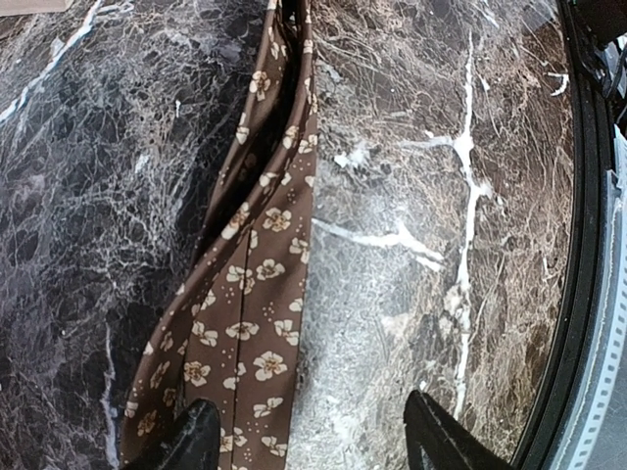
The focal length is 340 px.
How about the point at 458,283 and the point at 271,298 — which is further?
the point at 458,283

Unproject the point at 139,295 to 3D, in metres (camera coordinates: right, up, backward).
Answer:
(-0.066, -0.024, -0.122)

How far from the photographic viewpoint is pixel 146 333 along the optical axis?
0.121 metres

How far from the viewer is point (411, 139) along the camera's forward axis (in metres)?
0.161

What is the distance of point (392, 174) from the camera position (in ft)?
0.509

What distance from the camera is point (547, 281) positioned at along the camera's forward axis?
17.6 cm

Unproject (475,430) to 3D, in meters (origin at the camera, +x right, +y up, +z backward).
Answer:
(0.097, -0.110, -0.152)

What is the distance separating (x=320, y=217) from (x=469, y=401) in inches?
5.05

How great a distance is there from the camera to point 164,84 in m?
0.134

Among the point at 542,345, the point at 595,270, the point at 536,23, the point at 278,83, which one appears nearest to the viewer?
the point at 278,83

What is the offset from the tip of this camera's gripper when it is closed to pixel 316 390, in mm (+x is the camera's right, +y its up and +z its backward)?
(3, -12, -43)

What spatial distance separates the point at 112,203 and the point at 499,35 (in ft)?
0.910

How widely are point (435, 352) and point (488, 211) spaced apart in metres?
0.082

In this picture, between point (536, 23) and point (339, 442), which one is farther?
point (536, 23)

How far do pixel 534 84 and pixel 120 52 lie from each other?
0.276 metres

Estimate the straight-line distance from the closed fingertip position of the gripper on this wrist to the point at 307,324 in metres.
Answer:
0.048

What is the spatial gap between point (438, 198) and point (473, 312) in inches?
2.48

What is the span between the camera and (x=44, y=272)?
0.113 m

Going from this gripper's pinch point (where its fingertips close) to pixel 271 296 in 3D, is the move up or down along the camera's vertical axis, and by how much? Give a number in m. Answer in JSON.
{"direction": "up", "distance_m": 0.030}

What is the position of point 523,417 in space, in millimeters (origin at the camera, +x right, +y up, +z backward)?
(139, -116, -162)

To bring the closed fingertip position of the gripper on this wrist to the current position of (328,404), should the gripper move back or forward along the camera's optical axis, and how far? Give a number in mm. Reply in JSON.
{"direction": "forward", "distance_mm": 43}

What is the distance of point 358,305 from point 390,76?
0.119 metres

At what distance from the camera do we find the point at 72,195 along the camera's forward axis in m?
0.119

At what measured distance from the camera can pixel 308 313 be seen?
13.8 centimetres

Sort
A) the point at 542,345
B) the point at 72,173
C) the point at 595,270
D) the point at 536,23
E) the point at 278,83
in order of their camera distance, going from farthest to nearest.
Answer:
the point at 536,23
the point at 595,270
the point at 542,345
the point at 278,83
the point at 72,173

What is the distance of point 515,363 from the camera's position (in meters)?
0.163

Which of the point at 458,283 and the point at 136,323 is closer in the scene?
the point at 136,323
